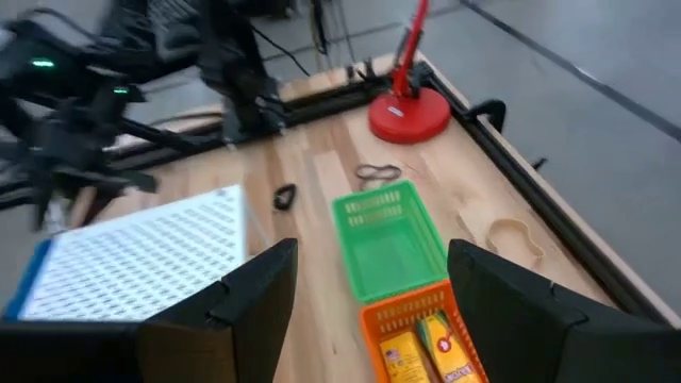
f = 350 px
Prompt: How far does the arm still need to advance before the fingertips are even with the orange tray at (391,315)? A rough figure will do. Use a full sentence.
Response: In the gripper's forward direction, the gap from the tips to the orange tray at (391,315) measures 21 centimetres.

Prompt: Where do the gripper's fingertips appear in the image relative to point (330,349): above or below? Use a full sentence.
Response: In the image, the gripper's fingertips are above point (330,349).

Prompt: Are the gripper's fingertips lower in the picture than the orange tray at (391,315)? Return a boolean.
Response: False.

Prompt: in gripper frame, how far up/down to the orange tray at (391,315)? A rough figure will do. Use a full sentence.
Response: In the gripper's frame, the vertical correction needed to align with the orange tray at (391,315) is 20 centimetres down.

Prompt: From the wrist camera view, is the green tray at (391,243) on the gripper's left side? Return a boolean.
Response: false

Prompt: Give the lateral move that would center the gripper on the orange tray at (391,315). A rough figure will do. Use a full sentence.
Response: With respect to the gripper tips, the lateral displacement of the orange tray at (391,315) is 4 centimetres to the right.

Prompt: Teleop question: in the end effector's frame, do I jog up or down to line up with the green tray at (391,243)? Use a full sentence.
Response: In the tool frame, pointing straight at the green tray at (391,243) requires the gripper to move down.

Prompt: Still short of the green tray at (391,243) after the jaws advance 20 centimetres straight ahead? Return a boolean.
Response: true

